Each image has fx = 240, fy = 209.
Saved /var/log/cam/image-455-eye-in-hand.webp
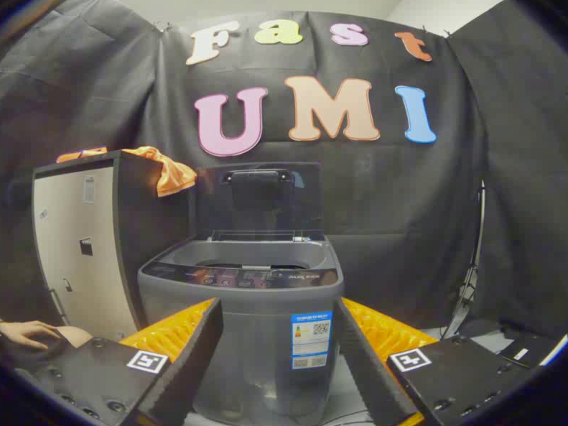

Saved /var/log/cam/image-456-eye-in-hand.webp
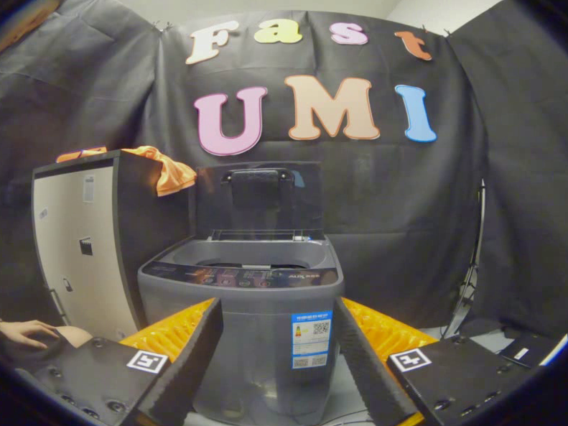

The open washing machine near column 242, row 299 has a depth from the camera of 310 mm.
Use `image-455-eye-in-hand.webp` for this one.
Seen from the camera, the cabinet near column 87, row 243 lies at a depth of 332 mm.
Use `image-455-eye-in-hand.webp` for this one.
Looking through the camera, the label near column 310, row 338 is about 312 mm away.
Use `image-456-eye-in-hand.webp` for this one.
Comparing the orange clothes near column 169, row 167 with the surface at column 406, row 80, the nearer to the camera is the orange clothes near column 169, row 167.
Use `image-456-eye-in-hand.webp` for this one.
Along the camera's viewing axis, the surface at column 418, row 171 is 755 mm out.
